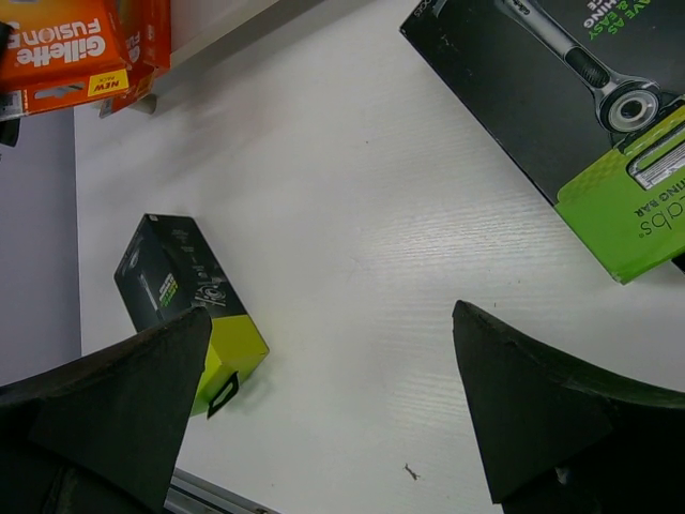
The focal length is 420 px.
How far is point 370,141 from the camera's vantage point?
321 millimetres

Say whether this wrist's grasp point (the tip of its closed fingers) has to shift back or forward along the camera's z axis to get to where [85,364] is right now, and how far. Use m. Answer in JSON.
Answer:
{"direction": "back", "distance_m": 0.057}

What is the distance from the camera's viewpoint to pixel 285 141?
37.5 centimetres

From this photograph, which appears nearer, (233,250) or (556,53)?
(556,53)

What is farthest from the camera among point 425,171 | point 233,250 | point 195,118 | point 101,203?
point 101,203

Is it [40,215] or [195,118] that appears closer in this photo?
[195,118]

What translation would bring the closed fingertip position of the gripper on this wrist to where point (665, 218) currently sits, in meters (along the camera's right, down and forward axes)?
(0.134, -0.036, 0.019)

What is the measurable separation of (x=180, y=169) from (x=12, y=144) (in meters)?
0.17

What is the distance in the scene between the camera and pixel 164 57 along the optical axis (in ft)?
1.18

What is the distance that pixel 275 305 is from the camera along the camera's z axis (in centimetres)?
38.3

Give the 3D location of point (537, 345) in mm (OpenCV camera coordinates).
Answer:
(47, 21, 102)

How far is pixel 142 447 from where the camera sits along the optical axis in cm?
10.0

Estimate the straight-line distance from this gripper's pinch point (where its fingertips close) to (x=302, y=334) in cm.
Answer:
22.1

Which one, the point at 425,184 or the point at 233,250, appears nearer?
the point at 425,184

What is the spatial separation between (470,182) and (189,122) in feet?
1.08

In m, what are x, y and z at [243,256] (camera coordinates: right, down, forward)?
(-0.098, -0.003, 0.410)

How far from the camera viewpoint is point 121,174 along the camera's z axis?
55.7 centimetres

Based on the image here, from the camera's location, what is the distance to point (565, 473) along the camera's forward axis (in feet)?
0.24

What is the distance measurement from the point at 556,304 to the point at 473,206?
0.08 meters

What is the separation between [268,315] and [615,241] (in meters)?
0.29

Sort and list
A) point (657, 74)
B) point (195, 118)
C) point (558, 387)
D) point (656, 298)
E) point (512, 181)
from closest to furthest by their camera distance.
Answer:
point (558, 387) → point (657, 74) → point (656, 298) → point (512, 181) → point (195, 118)

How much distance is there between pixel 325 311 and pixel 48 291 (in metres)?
0.53

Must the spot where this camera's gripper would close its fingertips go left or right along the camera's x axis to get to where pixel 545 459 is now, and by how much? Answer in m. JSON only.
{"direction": "right", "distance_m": 0.044}

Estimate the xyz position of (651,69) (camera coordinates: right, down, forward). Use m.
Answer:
(0.126, -0.078, 0.171)

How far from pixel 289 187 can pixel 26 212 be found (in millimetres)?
496

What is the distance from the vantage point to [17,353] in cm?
60.8

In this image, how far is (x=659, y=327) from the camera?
21.4 centimetres
